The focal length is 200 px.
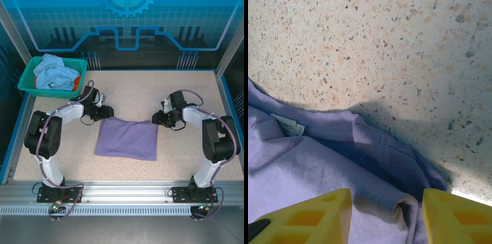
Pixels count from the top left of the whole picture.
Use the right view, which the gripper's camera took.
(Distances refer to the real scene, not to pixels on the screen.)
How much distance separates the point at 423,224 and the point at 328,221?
0.217 feet

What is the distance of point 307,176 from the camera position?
0.127m

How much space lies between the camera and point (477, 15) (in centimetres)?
8.7

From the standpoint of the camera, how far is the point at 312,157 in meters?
0.133

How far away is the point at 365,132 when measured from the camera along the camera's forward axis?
122mm

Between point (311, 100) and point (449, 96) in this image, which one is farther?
point (311, 100)

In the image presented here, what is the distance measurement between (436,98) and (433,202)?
0.055 meters

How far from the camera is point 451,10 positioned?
94 mm

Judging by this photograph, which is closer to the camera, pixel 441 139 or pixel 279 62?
pixel 441 139

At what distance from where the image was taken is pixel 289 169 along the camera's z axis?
0.136 meters

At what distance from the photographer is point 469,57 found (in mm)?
92

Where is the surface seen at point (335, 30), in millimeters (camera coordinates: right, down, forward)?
(-24, -63, 139)

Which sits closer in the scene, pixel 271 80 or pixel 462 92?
pixel 462 92

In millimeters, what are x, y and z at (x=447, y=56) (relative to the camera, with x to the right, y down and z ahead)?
(39, -33, 98)

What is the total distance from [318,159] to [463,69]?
0.100 metres

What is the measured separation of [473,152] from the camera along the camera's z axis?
9.7cm
